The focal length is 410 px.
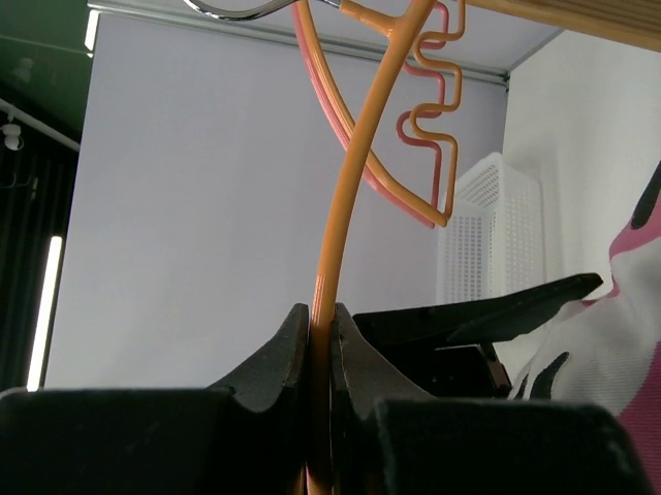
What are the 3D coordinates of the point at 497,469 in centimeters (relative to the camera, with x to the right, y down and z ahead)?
(1.3, 1.7, 3.1)

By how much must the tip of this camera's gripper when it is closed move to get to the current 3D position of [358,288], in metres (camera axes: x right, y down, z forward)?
(0.070, 0.067, 0.800)

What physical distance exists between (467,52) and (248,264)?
686mm

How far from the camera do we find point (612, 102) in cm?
60.5

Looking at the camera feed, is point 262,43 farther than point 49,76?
No

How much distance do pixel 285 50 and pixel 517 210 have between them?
618 millimetres

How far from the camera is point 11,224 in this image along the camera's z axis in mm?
2354

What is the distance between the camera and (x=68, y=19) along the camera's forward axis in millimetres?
1772

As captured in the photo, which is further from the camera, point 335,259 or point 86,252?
point 86,252

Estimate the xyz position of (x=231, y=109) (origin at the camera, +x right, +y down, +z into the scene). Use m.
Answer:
(-0.221, -0.317, 0.904)

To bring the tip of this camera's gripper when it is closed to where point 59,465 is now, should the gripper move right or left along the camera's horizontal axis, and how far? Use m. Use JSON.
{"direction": "left", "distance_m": 0.017}

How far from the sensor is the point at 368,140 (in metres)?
0.12

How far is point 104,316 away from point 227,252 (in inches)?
11.70

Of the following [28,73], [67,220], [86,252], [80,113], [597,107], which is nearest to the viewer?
[597,107]

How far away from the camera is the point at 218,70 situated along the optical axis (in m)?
0.90

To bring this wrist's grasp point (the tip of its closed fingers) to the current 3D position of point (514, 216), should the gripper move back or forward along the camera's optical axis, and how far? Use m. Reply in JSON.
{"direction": "forward", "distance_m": 0.556}

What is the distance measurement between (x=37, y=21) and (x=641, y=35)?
228.6 cm

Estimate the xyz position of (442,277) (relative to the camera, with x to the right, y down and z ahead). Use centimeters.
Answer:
(25.2, 6.1, 91.0)

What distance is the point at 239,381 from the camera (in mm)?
78

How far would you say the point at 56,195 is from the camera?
2.68m

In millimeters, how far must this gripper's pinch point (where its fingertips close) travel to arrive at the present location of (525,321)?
117

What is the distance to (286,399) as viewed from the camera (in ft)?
0.22

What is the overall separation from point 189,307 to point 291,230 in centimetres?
28.4

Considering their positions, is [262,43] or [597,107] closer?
[597,107]

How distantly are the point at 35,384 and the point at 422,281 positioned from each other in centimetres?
297.2

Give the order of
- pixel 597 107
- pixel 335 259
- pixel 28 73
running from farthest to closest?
pixel 28 73, pixel 597 107, pixel 335 259

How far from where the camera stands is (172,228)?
88.9cm
